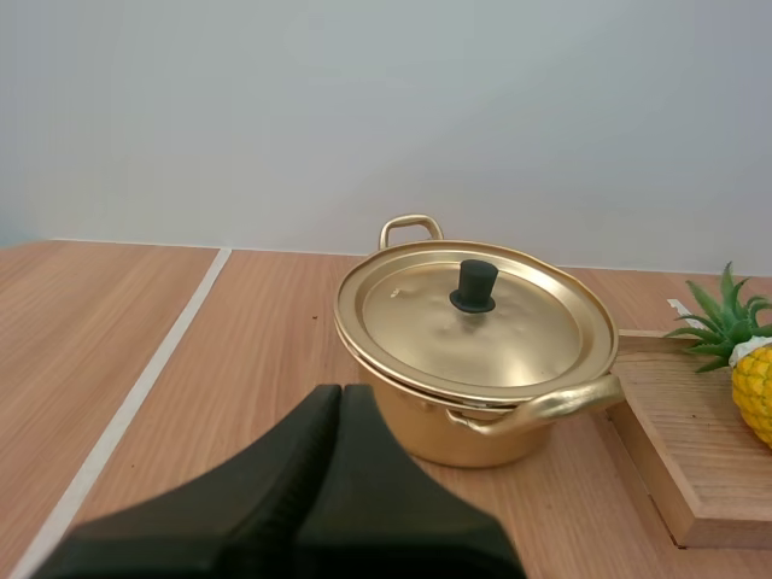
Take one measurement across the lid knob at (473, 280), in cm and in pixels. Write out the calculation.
Physical size ~ 3.2 cm
Edges: (471, 313), (475, 260)
Apparent size = sqrt((475 - 471)**2 + (313 - 260)**2) = 53 px
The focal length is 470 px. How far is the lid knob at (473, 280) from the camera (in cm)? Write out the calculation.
Distance = focal length * physical size / apparent size = 470 * 3.2 / 53 = 28.4 cm
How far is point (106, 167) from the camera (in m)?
0.443
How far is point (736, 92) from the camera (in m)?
0.413
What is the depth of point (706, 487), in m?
0.261
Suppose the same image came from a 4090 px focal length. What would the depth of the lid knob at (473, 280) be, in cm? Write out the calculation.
Distance = focal length * physical size / apparent size = 4090 * 3.2 / 53 = 246.9 cm
